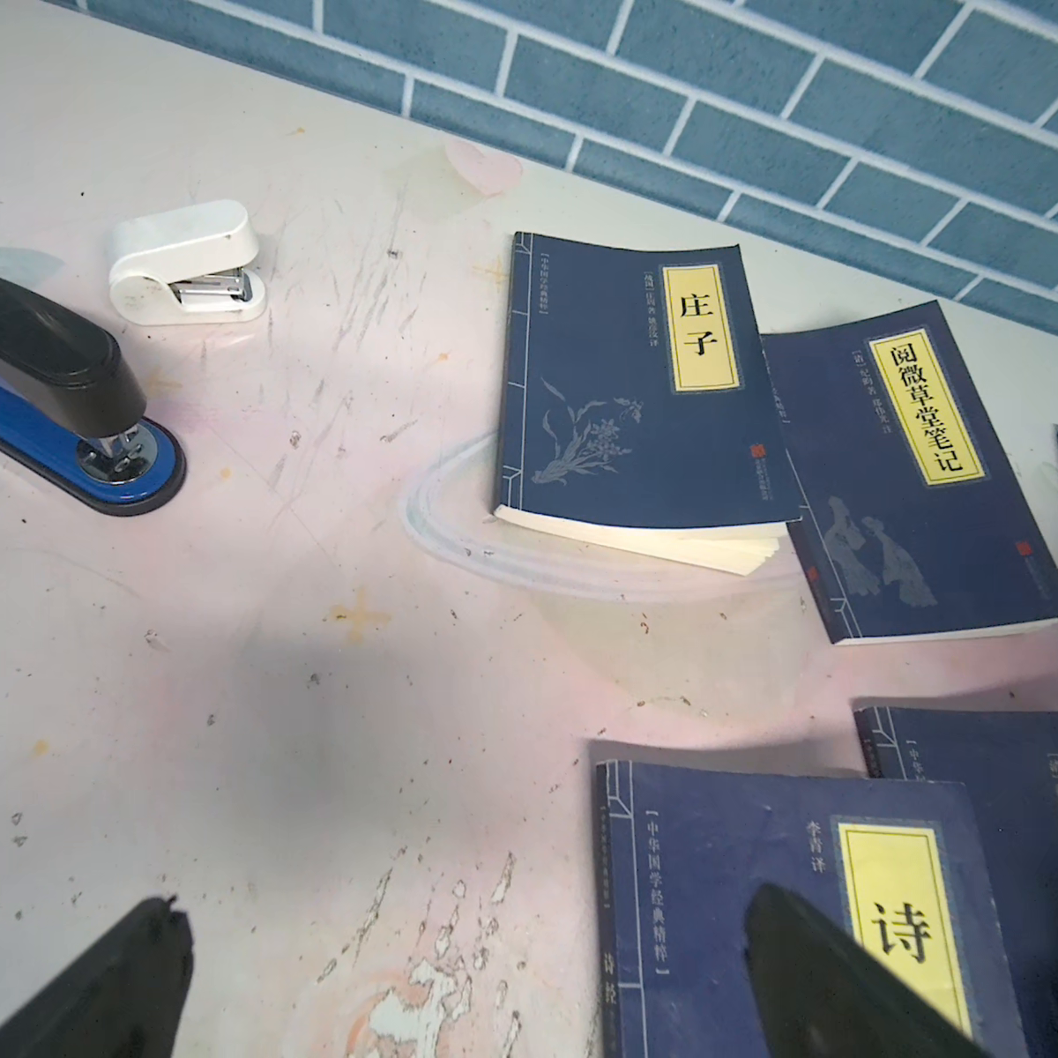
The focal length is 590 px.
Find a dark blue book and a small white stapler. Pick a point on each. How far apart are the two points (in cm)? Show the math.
Dark blue book: pixel (918, 541), depth ≈ 30.5 cm
Small white stapler: pixel (182, 255), depth ≈ 24.9 cm
Difference across the image ≈ 36.9 cm
Depth difference = 30.5 - 24.9 = 5.6 cm
Straight-line distance = √(difference across the image² + depth difference²) = √(36.9² + 5.6²) = 37.3 cm
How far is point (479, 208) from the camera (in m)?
0.358
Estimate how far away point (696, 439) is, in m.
0.280
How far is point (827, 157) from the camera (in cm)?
40.5
